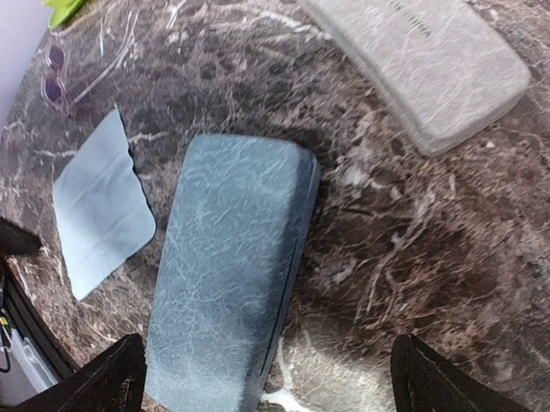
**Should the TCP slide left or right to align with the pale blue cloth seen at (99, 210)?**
left

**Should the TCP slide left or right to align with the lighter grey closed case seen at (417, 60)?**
right

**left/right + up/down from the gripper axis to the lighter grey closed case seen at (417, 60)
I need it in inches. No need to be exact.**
right by 3 in, up by 4 in

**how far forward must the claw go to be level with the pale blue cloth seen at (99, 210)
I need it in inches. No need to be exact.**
6 in

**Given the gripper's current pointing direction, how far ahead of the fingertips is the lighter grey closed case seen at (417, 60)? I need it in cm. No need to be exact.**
6 cm

